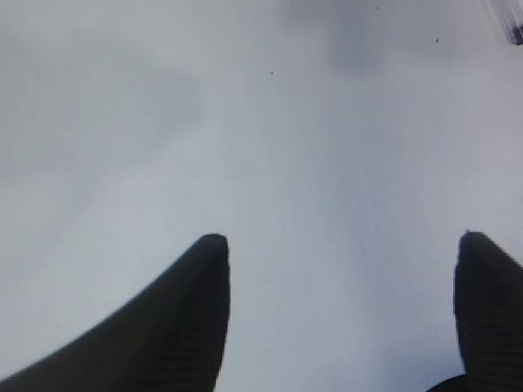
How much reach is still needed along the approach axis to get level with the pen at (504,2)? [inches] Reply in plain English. In the gripper's forward direction, the gap from the tips to the pen at (504,2) measures 6.8 in.
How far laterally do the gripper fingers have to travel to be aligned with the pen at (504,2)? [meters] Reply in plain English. The lateral move that lines the hand up with the pen at (504,2) is 0.082 m right.
